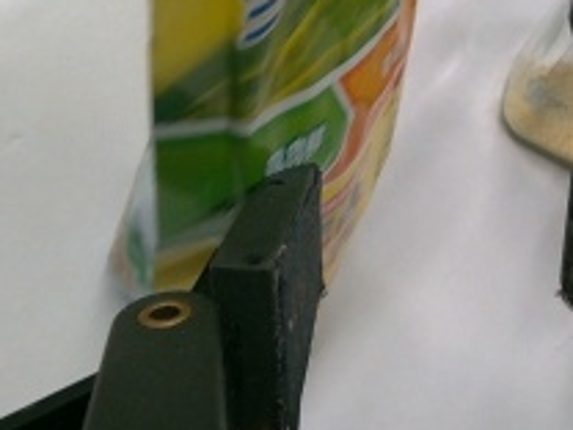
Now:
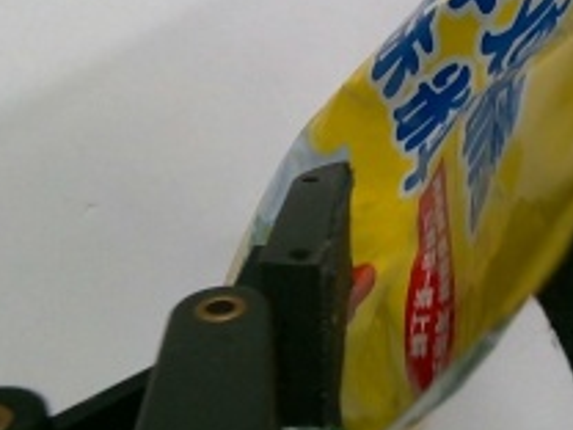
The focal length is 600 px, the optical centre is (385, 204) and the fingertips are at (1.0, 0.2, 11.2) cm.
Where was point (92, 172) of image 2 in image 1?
[14, 109]
